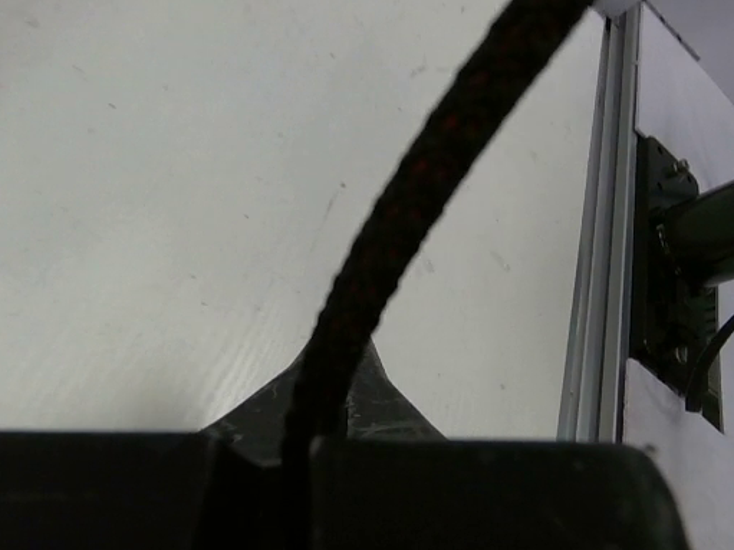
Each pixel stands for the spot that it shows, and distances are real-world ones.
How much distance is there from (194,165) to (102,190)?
0.037 meters

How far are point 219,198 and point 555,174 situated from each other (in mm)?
231

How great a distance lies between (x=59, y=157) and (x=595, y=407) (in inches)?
11.13

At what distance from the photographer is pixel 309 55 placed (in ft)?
0.891

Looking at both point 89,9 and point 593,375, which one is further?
point 593,375

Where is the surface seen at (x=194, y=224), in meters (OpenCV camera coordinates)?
(-0.064, -0.019, 0.208)

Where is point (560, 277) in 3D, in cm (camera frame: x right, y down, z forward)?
(11.3, 0.2, 32.7)

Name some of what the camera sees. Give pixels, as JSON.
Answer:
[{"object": "braided cable", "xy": [418, 175]}]

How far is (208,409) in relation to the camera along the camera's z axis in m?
0.188

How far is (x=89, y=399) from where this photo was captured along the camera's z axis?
16.9 cm

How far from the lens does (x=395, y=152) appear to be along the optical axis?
283 millimetres

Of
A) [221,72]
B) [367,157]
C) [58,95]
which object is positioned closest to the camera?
[58,95]

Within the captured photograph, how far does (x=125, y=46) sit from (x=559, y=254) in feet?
0.820

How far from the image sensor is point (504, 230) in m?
0.311

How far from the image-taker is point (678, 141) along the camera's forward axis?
0.489 metres

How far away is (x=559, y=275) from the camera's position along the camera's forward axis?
1.073 feet

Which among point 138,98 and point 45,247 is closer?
point 45,247

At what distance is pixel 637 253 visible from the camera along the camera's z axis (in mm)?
376
